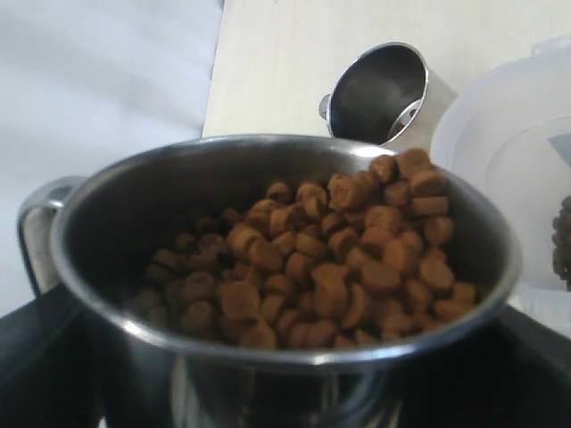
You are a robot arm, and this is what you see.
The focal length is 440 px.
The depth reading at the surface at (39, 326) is 70 mm.
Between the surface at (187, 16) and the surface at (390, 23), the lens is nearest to the surface at (390, 23).
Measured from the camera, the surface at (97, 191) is 111 mm away.
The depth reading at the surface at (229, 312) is 87 mm.
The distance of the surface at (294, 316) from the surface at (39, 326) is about 43 mm.
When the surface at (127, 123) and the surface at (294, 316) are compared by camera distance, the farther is the surface at (127, 123).
